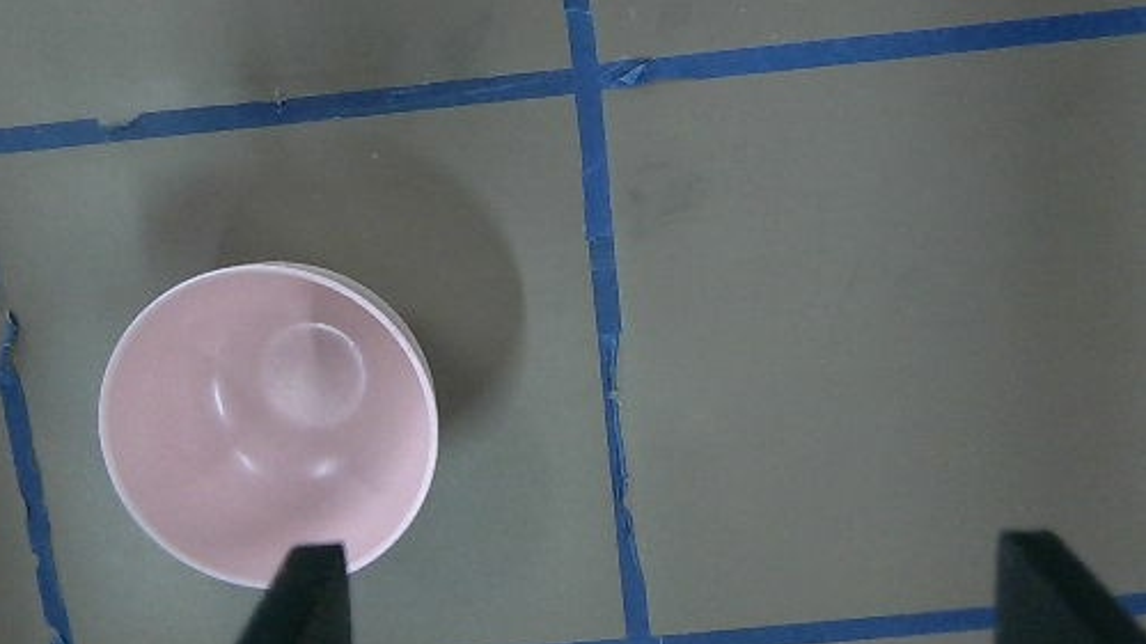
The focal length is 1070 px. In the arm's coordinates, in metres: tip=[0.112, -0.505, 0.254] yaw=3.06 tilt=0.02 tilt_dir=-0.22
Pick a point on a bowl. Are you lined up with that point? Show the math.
Bowl: at (269, 418)
Spot straight below the gripper: (634, 262)
Offset right in the image ≈ -0.148 m
Offset up in the image ≈ -0.061 m
Image right, in the arm's axes = (cos(yaw), sin(yaw)) = (cos(3.06), sin(3.06)) = (-0.997, 0.082)
Image up, in the arm's axes = (-sin(yaw), cos(yaw)) = (-0.082, -0.997)
Move = offset right · image right + offset up · image up = -0.148 · (-0.997, 0.082) + (-0.061) · (-0.082, -0.997) = (0.153, 0.049) m
Goal = tip + move = (0.112, -0.505) + (0.153, 0.049) = (0.265, -0.456) m
Distance to move = √(0.153² + 0.049²) = 0.161 m
Lined up (within 0.02 m)? 0.161 ≥ 0.02, so no
